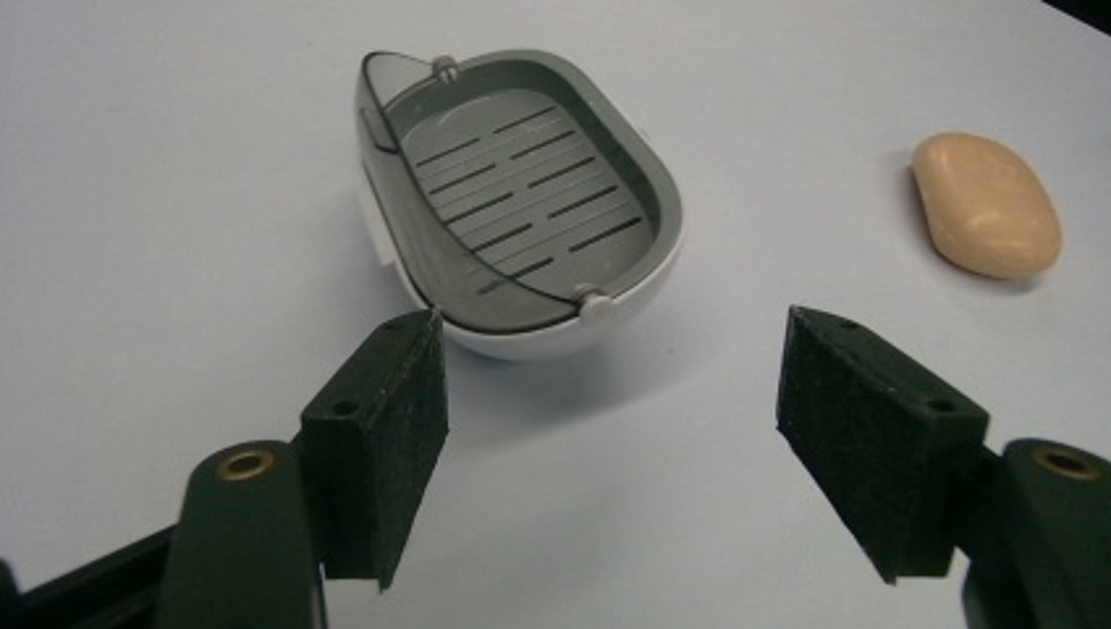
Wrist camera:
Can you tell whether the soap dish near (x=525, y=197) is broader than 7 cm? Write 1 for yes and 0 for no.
1

